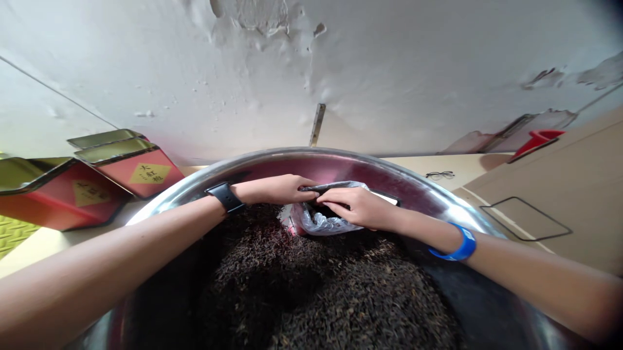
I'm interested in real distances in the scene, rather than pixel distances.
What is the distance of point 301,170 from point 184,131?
0.443 meters

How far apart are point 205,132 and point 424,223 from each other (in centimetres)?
66.5

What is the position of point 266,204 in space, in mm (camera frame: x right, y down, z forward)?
(-111, 117, 449)

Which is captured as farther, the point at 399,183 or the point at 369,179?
the point at 369,179

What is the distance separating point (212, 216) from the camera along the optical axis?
0.609 feet

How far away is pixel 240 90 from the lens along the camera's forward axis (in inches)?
17.50

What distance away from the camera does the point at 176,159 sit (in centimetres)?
60.5

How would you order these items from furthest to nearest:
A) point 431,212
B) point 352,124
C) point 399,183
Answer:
point 352,124 > point 399,183 > point 431,212

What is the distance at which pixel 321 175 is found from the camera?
1.587 feet

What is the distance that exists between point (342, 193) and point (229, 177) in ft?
0.892

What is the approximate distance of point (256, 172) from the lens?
0.398 m

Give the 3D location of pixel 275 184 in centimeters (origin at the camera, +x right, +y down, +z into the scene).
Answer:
(-4.6, 2.0, 24.3)

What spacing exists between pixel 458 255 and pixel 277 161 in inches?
15.22

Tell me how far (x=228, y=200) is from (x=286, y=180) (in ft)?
0.309

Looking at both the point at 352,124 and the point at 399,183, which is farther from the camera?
the point at 352,124

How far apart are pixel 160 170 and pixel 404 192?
0.676 m

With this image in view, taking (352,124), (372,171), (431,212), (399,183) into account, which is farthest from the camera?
(352,124)

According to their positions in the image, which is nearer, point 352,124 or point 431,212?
point 431,212

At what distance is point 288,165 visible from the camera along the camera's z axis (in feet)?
1.397

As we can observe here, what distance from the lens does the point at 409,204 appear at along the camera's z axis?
0.388 m

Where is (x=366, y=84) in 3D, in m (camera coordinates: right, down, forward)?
(0.202, -0.393, 0.500)

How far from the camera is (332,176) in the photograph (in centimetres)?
48.9

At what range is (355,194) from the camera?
0.728ft
